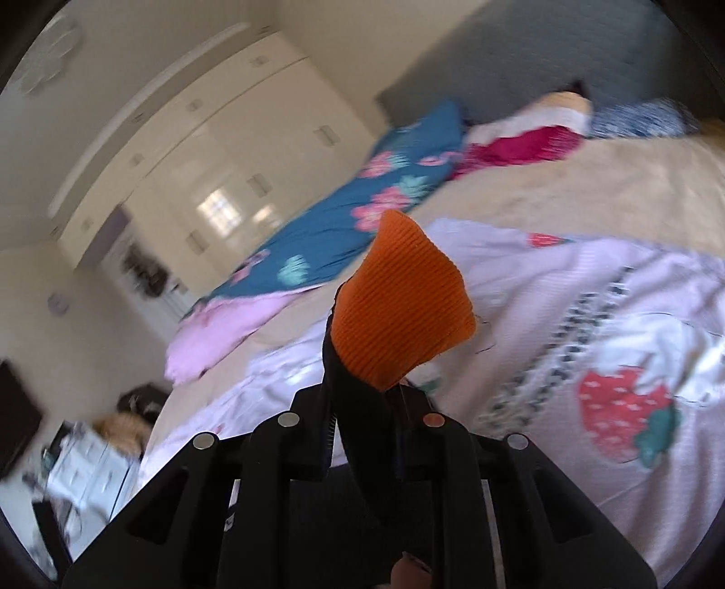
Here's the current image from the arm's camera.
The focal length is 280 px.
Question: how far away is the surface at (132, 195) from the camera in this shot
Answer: 1.94 m

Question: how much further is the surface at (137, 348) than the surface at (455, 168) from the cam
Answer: 1.39 m

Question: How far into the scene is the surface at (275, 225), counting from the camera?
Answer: 2.49 m

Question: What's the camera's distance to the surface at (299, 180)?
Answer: 2.43 m

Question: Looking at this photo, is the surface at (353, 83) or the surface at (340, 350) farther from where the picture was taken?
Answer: the surface at (353, 83)

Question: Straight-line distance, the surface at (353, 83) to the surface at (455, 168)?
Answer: 1.83 m

